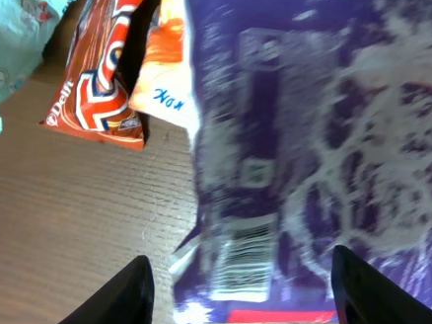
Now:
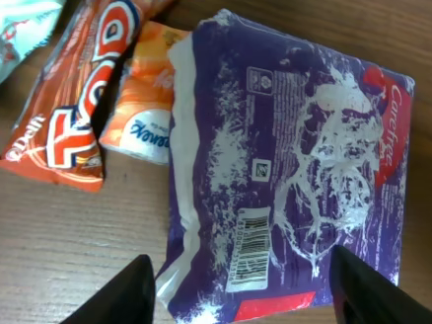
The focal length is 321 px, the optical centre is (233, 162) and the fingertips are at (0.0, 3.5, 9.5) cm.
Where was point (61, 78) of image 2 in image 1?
[90, 37]
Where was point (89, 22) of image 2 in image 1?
out of view
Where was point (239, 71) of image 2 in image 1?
[232, 37]
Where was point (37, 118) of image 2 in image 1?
[68, 82]
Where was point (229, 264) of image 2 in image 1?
[212, 274]
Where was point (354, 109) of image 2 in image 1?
[426, 82]
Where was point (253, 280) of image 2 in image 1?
[248, 291]
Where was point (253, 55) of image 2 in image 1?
[257, 10]
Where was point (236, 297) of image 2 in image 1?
[225, 305]
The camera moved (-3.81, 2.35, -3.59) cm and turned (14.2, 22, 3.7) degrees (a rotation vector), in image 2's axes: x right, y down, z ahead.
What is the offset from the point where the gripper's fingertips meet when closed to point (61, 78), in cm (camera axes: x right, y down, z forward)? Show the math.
In image 1: (90, 37)
Lens distortion: small
Corrected for the turn = (90, 37) rotated by (-14.2, -22, -3.7) degrees = (-88, 115)
Disparity in x = -88 - 61 = -149 px
Pixels from centre = -88 - 233 = -321 px
Depth = (focal length * move right - pixels from centre * move ahead) / disparity = (321 * (-3.81) - (-321) * (-3.59)) / (-149) = (-1223.01 - 1152.39) / (-149) = -2375.4 / (-149) = 15.9 cm
Right of the camera = (x - centre x) * depth / focal length = (61 - 233) * 15.9 / 321 = -8.5 cm
Down from the camera = (y - centre y) * depth / focal length = (78 - 162) * 15.9 / 321 = -4.2 cm
Offset = (right, down, depth) - fingertips = (-8.5, -4.2, 15.9) - (0.0, 3.5, 9.5) = (-8.5, -7.7, 6.4) cm
Is that point where the fingertips would close? no
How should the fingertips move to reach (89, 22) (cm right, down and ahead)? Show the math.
In image 1: out of view, so can't triangulate
Estimated depth ~ 16.6 cm
Right of the camera = (x - centre x) * depth / focal length = (89 - 233) * 16.6 / 321 = -7.4 cm
Down from the camera = (y - centre y) * depth / focal length = (22 - 162) * 16.6 / 321 = -7.2 cm
Offset = (right, down, depth) - fingertips = (-7.4, -7.2, 16.6) - (0.0, 3.5, 9.5) = (-7.4, -10.7, 7.1) cm
Is that point where the fingertips would close? no
